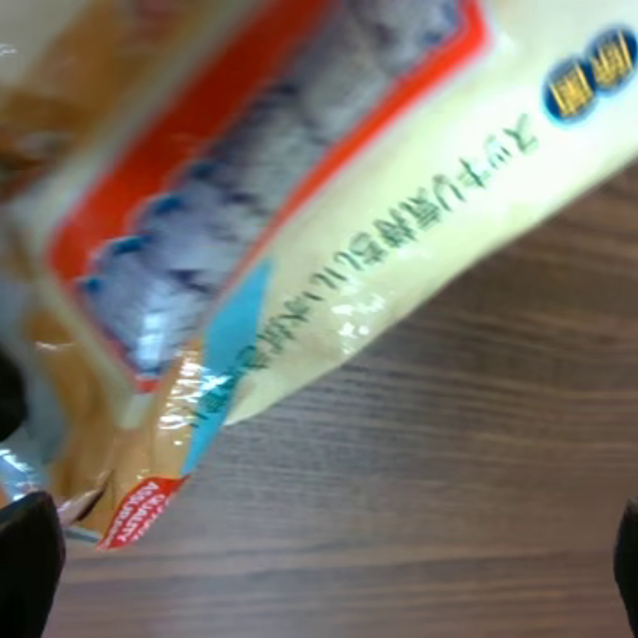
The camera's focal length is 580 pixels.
Relative to the camera, the snack bag at (121,357) sits at a depth of 9.8 centimetres.
Seen from the wrist camera, the snack bag at (121,357) is offset from the fingertips by 3.6 centimetres left.
